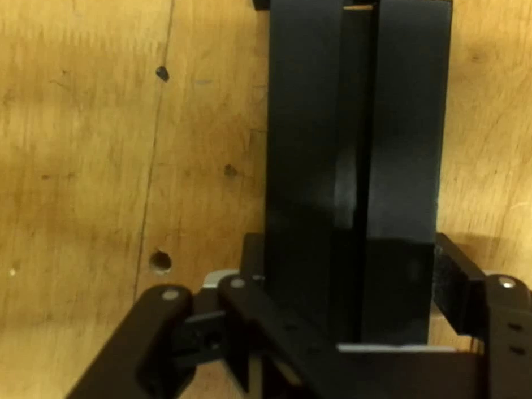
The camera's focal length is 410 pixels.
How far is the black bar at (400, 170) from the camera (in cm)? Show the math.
Actual size: about 2.5 cm
Edge pixels: (369, 168), (438, 173)
Size in pixels = sqrt((438 - 369)^2 + (173 - 168)^2) = 69 px
Depth = focal length * actual size / size in pixels = 410 * 2.5 / 69 = 14.9 cm
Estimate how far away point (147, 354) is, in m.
0.091
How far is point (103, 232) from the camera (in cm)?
17.5
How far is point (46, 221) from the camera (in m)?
0.176
